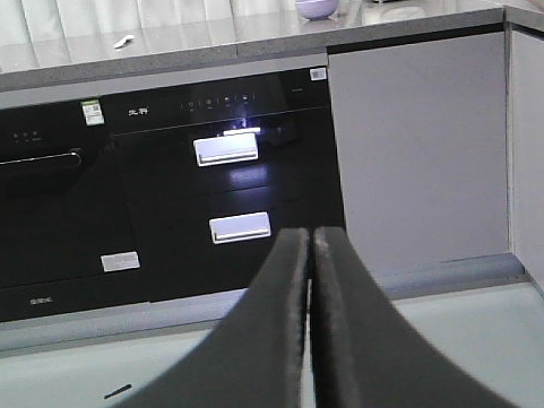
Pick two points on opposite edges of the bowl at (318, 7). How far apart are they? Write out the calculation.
Physical size ≈ 12.0 cm
Endpoints: (297, 11), (339, 5)
Size in pixels = √((339 − 297)² + (11 − 5)²) = 42 px
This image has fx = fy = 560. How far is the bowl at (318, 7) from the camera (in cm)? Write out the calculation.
Distance from the camera = focal length × physical size ÷ size in pixels = 560 × 12.0 ÷ 42 = 160.0 cm
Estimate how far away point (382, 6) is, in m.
1.753
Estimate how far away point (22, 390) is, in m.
1.515
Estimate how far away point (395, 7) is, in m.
1.688
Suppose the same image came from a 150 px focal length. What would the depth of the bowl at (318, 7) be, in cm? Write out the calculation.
Distance from the camera = focal length × physical size ÷ size in pixels = 150 × 12.0 ÷ 42 = 42.9 cm
